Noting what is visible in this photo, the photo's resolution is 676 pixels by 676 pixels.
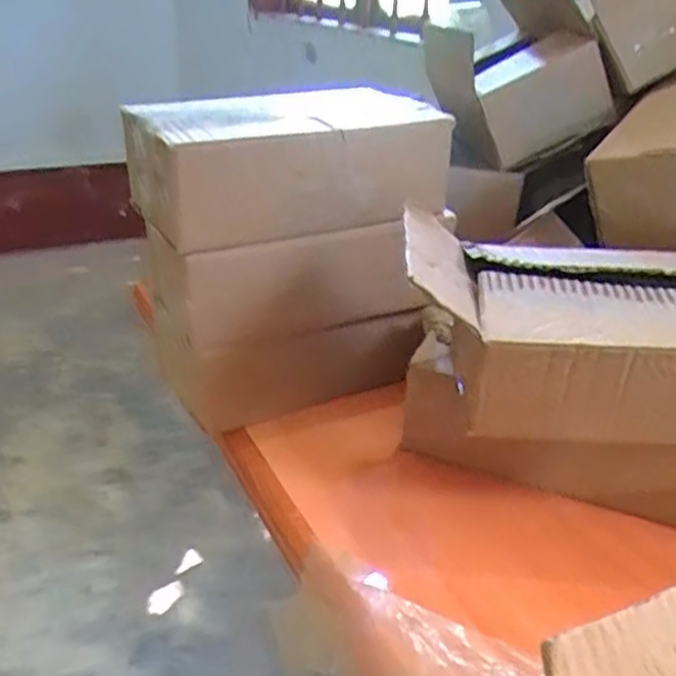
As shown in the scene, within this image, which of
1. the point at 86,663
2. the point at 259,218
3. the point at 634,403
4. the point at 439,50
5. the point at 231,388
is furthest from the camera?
the point at 86,663

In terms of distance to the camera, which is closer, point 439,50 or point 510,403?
point 510,403

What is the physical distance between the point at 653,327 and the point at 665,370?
0.96 inches

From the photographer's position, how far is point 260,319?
1.654 feet

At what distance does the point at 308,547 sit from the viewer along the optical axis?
424 mm

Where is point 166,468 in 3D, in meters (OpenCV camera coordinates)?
(-0.377, 0.287, 1.568)

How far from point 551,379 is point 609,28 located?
1.157ft

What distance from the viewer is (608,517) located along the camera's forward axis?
0.460 m

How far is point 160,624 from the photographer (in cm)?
124.1

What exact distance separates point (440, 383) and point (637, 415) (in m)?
0.126

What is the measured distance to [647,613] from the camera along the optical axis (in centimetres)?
25.8

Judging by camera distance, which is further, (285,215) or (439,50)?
(439,50)

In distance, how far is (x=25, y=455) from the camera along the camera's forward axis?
5.182 ft

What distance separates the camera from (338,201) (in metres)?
0.487

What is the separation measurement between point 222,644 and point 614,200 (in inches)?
38.80

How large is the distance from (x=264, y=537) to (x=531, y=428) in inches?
40.13

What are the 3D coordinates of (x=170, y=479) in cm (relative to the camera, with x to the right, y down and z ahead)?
(-36.3, 30.5, 153.6)

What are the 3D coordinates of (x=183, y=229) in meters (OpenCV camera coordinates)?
(-0.101, -0.071, 0.466)

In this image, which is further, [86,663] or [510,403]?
[86,663]

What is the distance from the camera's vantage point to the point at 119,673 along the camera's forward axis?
3.698ft

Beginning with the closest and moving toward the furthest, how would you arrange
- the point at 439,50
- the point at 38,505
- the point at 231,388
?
the point at 231,388, the point at 439,50, the point at 38,505

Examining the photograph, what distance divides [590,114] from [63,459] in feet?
4.407

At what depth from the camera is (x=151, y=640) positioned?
119.2 centimetres
